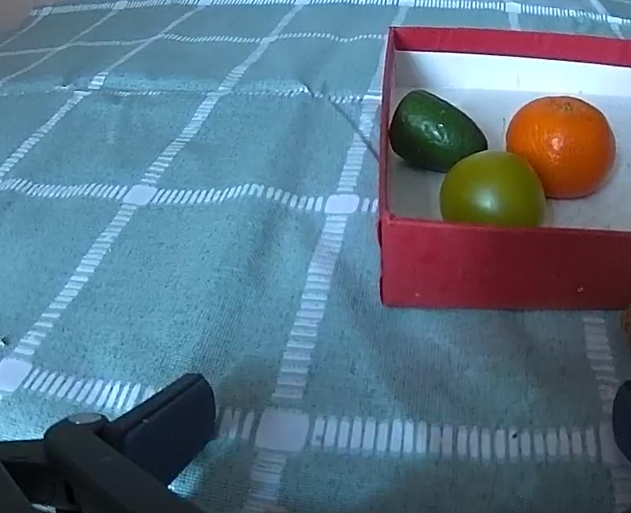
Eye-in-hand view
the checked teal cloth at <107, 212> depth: 9.6 in.
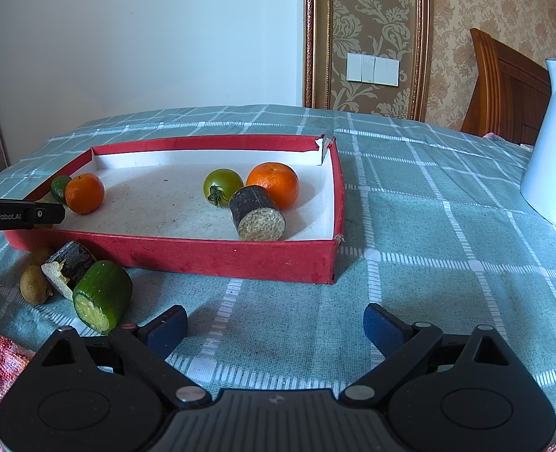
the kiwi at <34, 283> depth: 5.6 in.
